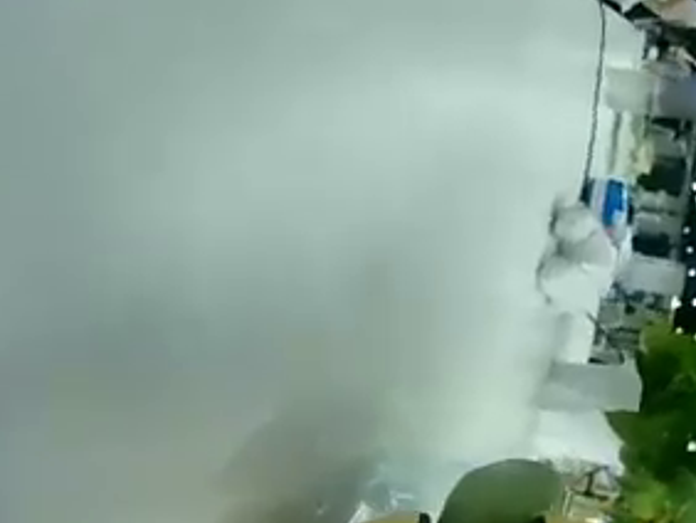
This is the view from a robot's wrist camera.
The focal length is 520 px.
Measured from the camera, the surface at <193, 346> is 4.1 inches away.
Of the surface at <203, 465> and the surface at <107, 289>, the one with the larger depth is the surface at <203, 465>.
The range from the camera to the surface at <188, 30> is 3.3 inches.
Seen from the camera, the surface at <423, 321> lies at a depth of 8.6 inches.
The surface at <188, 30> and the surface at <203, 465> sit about 3.5 inches from each other.
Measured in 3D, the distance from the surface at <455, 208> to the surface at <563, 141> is 11.3 inches.
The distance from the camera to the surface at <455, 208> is 9.0 inches.
